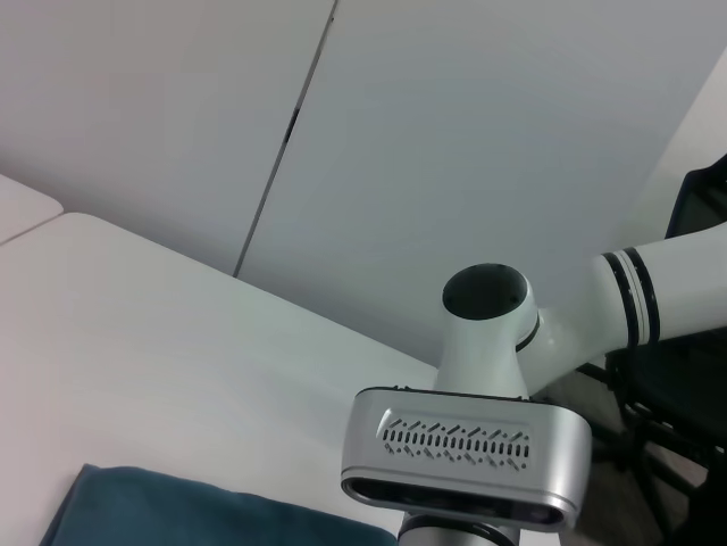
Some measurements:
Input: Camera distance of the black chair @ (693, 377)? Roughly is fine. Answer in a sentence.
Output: Its depth is about 214 centimetres.
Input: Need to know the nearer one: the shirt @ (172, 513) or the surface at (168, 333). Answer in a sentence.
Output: The shirt @ (172, 513) is nearer.
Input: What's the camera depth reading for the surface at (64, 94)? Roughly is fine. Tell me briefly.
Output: Roughly 80 centimetres.
